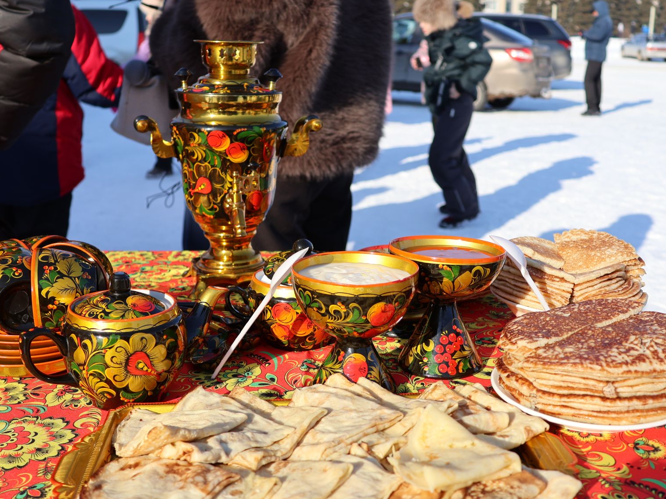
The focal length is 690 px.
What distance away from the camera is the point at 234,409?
1.06 metres

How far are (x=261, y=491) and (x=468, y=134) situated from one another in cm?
985

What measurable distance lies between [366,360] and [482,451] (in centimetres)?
33

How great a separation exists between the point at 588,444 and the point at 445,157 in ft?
15.6

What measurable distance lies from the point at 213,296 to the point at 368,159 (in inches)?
52.5

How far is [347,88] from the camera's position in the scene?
2575 mm

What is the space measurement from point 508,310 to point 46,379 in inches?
41.1

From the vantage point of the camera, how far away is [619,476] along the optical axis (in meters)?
0.97

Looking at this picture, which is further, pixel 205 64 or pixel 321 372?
pixel 205 64

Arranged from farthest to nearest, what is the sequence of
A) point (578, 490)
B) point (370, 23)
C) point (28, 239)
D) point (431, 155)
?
point (431, 155)
point (370, 23)
point (28, 239)
point (578, 490)

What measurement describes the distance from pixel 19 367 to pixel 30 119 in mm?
1026

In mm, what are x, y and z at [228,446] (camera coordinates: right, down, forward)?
(-141, 267, 943)

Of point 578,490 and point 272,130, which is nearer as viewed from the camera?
point 578,490

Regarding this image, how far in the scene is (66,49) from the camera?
201 cm

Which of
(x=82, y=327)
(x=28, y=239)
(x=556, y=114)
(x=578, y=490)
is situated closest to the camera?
(x=578, y=490)

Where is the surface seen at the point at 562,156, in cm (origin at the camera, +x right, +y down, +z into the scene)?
(286, -116, 855)

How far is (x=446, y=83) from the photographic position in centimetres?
576

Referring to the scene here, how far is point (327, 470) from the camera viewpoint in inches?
34.3

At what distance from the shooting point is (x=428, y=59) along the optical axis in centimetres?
634

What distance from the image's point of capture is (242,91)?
147 cm

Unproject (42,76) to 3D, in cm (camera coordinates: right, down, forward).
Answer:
(-83, -49, 200)

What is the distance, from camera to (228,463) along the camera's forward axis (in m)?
0.93

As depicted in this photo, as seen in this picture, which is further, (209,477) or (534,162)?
(534,162)
